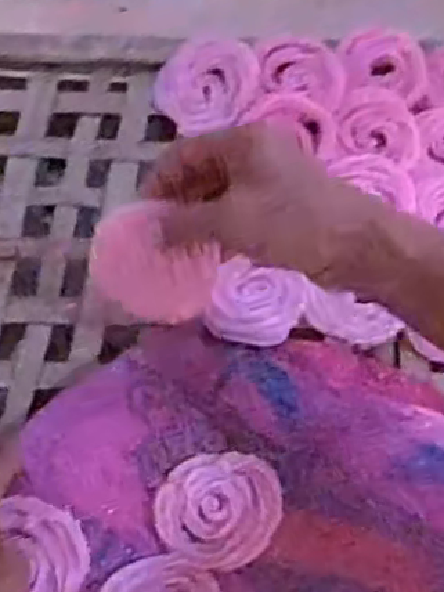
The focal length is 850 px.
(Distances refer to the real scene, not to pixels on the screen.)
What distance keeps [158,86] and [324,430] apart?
0.282 metres

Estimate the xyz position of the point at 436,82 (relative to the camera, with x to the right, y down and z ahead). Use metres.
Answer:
(0.153, -0.151, 0.655)

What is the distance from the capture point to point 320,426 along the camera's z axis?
1.726 ft

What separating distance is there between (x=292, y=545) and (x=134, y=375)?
0.143 meters

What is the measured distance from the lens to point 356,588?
47.7 cm

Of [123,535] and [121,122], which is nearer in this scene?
[123,535]

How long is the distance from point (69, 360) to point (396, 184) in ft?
0.835

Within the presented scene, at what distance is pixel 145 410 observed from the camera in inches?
20.25

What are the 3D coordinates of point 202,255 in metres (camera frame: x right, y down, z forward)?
(-0.011, -0.022, 0.489)

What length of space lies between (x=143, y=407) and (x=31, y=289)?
116 millimetres

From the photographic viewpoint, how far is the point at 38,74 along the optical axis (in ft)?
2.114

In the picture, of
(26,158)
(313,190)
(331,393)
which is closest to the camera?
(313,190)

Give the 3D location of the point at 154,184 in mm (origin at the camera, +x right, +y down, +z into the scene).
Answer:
(-39, -62, 493)

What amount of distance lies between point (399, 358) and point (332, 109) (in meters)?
0.190

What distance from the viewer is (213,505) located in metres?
0.487

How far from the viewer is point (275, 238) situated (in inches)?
17.62

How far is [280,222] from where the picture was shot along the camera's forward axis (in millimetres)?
445

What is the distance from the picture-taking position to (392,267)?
431 millimetres

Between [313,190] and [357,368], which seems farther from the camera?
[357,368]

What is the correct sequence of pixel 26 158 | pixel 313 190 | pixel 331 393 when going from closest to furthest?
pixel 313 190
pixel 331 393
pixel 26 158

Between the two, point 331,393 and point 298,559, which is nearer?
point 298,559

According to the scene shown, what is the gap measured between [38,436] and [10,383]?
0.151ft

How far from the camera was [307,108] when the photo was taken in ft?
2.085
